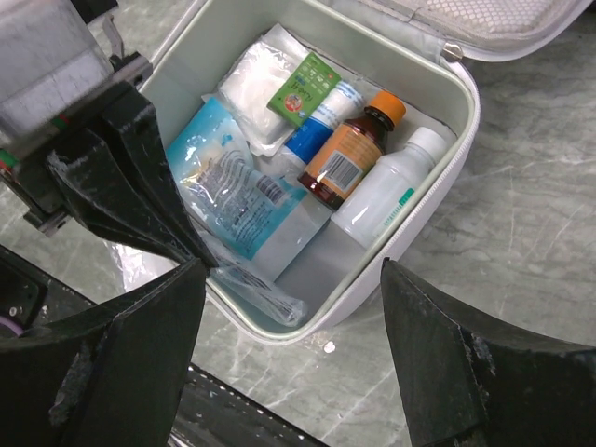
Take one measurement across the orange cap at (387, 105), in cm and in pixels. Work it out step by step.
Actual size ≈ 2.7 cm
Opposite edges: (375, 96), (402, 116)
Apparent size = √((402 - 375)² + (116 - 96)²) = 34 px
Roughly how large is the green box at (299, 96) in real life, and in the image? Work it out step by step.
Actual size ≈ 5.8 cm
Opposite edges: (282, 117), (326, 65)
Apparent size = √((326 - 282)² + (117 - 65)²) = 68 px
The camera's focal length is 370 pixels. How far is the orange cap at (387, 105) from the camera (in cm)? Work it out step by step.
Depth = focal length · actual size / apparent size = 370 · 2.7 / 34 = 29.4 cm
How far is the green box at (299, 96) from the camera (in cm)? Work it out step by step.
Depth = focal length · actual size / apparent size = 370 · 5.8 / 68 = 31.6 cm
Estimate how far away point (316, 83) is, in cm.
31.6
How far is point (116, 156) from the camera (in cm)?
17.6
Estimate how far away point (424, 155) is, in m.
0.27
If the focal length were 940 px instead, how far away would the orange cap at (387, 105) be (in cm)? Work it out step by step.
Depth = focal length · actual size / apparent size = 940 · 2.7 / 34 = 74.6 cm
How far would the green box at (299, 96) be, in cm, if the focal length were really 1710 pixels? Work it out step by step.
Depth = focal length · actual size / apparent size = 1710 · 5.8 / 68 = 145.9 cm
